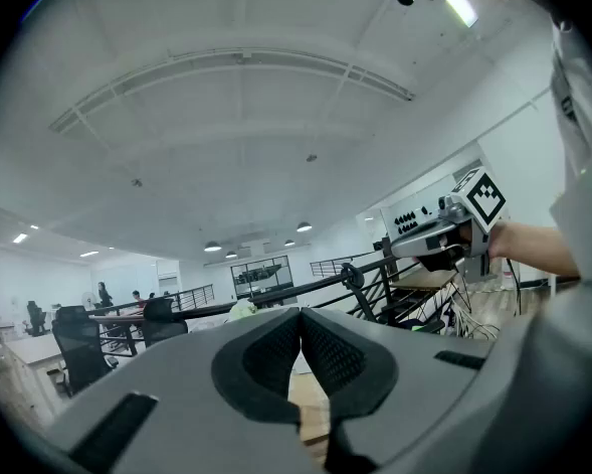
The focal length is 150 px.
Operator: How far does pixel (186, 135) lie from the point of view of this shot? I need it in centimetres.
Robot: around 194.7 cm
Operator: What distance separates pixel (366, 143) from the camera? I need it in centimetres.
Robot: around 309.1 cm
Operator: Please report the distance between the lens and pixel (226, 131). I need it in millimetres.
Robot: around 2165 mm
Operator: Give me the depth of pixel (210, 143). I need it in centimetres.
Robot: around 230.0 cm
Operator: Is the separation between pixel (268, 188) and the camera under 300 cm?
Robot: no
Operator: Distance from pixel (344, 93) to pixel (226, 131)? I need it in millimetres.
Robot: around 2097 mm
